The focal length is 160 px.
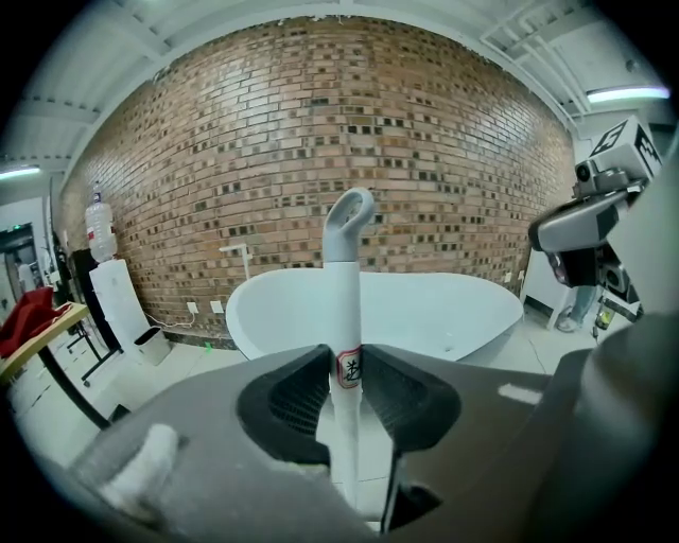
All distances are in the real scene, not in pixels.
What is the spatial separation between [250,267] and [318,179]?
619 mm

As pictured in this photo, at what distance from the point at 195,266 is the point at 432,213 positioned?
1.505 m

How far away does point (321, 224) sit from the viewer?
2.681ft

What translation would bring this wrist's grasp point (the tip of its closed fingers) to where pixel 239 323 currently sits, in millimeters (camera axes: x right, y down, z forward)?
(-257, 83, 225)

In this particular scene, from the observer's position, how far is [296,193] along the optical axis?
0.757 meters

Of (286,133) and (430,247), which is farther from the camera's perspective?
(430,247)

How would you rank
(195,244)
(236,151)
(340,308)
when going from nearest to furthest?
(340,308) < (236,151) < (195,244)

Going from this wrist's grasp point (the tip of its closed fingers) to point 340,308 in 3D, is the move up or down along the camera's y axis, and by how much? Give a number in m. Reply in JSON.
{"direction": "up", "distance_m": 0.028}

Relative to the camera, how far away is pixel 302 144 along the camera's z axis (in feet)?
2.229

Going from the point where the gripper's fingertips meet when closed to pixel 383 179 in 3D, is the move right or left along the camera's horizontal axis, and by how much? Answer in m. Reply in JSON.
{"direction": "right", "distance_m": 0.206}

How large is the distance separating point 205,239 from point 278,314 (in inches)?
27.03

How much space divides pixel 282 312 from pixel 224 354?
862 millimetres

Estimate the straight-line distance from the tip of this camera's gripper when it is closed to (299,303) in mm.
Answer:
656

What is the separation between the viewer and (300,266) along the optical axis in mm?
880

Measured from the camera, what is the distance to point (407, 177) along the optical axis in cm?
76.9

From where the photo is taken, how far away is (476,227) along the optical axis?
885 millimetres

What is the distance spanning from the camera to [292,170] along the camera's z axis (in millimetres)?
717

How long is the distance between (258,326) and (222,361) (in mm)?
917

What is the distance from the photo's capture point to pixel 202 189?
0.686m

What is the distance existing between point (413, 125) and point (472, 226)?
2.401ft

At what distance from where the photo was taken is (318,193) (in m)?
0.767

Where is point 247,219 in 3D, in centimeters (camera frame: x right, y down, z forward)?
(-51.3, -26.3, 77.2)

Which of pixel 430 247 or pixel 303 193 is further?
pixel 430 247

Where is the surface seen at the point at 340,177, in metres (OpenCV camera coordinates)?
(-0.014, -0.457, 0.749)

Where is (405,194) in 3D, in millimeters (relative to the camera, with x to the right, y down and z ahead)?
(344, -400, 798)

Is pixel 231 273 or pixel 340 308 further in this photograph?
pixel 231 273

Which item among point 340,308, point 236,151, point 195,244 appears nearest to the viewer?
point 340,308
